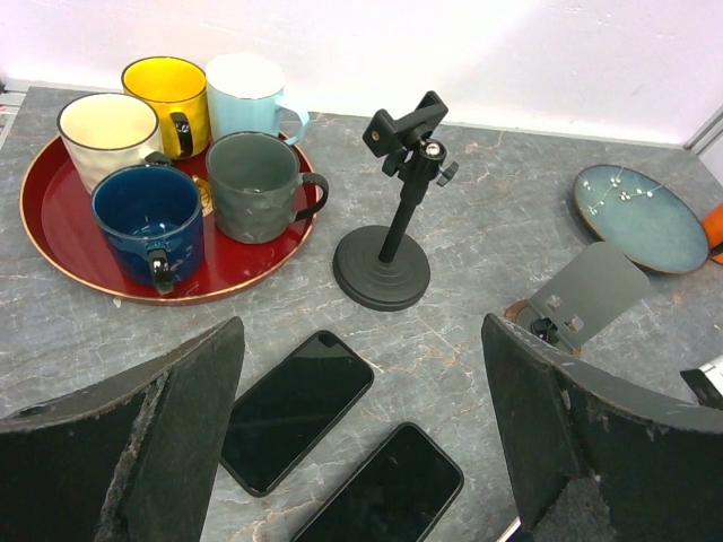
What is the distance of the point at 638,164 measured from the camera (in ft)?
2.536

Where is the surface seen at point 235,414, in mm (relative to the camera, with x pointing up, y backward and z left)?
(-120, -373, 112)

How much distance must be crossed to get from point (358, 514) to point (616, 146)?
76.0 cm

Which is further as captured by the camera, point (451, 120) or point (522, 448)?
point (451, 120)

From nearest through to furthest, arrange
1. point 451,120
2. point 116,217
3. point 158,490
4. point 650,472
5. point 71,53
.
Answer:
point 650,472, point 158,490, point 116,217, point 71,53, point 451,120

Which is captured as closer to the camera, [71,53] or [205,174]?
[205,174]

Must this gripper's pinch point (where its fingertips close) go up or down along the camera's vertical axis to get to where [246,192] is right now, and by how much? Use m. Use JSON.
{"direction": "up", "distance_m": 0.094}

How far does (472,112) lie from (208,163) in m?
0.484

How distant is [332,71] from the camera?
644 millimetres

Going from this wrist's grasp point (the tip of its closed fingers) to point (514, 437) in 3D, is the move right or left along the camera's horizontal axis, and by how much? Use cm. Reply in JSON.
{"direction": "right", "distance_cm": 4.1}

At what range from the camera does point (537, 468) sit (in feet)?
0.334

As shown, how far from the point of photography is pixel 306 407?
39.1cm

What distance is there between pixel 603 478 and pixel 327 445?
1.119 ft

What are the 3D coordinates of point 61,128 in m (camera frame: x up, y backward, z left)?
(0.137, -0.411, 0.288)

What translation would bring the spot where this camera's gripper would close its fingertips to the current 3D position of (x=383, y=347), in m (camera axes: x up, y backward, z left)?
(-0.057, -0.304, -0.018)

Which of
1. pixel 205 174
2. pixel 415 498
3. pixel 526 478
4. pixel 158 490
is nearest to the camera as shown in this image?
pixel 158 490

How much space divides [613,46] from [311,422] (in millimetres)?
714

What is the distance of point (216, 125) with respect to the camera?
0.493 m

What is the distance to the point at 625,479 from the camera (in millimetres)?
67

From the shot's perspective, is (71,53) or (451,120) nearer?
(71,53)

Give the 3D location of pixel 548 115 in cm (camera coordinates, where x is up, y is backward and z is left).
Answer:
(27.6, -76.9, -31.6)

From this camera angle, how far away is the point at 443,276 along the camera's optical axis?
1.721ft

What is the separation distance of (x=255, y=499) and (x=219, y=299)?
7.48 inches

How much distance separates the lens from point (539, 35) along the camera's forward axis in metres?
0.647

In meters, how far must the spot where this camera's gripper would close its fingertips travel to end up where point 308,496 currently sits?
0.270

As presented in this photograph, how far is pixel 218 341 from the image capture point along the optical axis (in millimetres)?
125

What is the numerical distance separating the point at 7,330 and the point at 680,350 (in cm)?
71.9
